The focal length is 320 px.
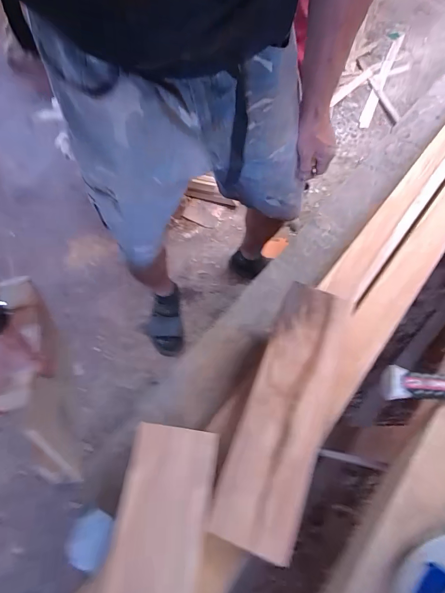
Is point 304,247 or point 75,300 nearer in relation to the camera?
point 304,247

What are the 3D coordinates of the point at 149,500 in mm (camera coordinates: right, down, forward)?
(-90, 252, 394)

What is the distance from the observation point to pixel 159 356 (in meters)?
1.036

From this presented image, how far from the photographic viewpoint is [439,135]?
2.537 ft

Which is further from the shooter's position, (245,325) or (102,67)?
(245,325)

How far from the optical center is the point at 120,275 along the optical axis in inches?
46.44

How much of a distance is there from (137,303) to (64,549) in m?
0.720

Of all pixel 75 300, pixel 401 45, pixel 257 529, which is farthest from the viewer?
pixel 401 45

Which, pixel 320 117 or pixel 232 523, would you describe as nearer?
pixel 232 523

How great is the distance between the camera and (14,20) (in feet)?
1.308

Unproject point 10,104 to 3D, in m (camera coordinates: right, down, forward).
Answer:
(-0.986, -0.894, 1.490)

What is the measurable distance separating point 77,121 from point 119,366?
0.774 meters

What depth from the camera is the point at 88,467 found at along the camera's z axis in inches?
22.47

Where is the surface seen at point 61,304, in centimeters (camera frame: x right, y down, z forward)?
(-56.7, 2.8, 112.9)

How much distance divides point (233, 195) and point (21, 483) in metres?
0.975

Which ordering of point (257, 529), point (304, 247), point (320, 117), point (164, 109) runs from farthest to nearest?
point (304, 247), point (320, 117), point (164, 109), point (257, 529)

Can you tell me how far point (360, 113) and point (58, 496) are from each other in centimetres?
191.8

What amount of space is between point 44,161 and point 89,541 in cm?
149.0

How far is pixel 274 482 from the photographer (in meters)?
0.400

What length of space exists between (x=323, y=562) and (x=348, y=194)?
0.896 metres

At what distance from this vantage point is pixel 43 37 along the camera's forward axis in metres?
0.398

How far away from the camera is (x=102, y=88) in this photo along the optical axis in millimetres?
412

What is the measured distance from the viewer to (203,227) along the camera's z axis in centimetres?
124.4
